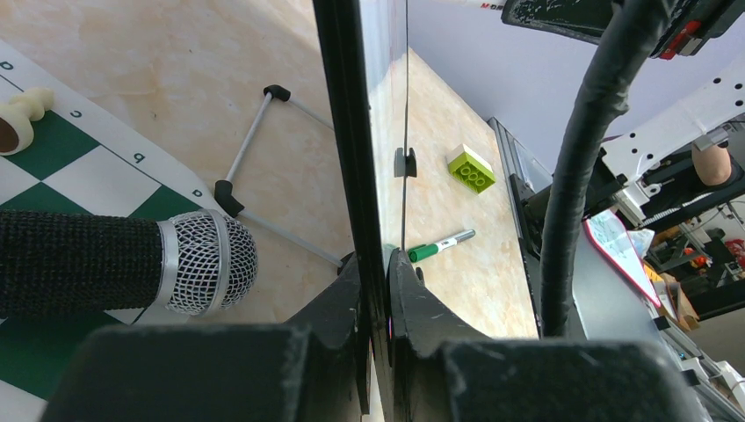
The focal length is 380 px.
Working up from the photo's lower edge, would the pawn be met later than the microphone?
Yes
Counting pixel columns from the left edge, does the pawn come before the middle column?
Yes
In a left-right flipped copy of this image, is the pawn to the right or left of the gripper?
Right
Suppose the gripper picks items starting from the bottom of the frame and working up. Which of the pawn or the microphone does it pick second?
The pawn
